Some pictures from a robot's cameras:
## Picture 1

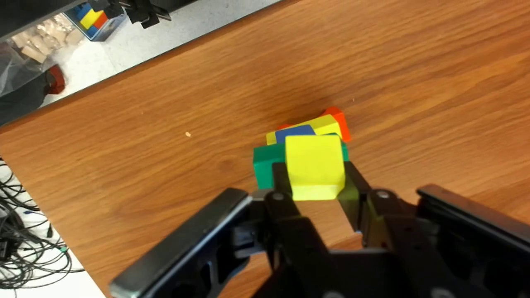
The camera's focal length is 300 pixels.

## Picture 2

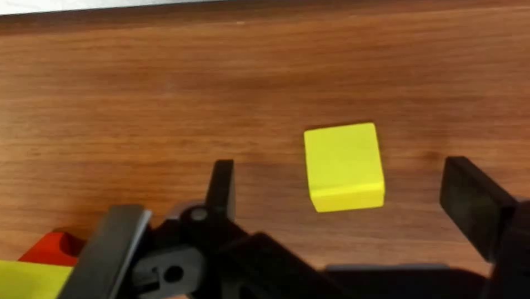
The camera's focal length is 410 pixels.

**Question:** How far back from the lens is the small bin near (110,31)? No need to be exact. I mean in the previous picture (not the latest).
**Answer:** Measured from the camera, the small bin near (110,31) is 97 cm away.

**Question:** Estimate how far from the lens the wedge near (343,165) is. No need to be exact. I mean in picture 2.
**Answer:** Along the camera's viewing axis, the wedge near (343,165) is 17 cm out.

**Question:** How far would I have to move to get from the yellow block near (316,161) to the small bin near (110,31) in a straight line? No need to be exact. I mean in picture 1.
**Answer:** In the real scene, the yellow block near (316,161) and the small bin near (110,31) are separated by 104 cm, point to point.

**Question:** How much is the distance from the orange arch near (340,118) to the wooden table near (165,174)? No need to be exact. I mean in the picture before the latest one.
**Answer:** Between the orange arch near (340,118) and the wooden table near (165,174), the distance is 19 cm.

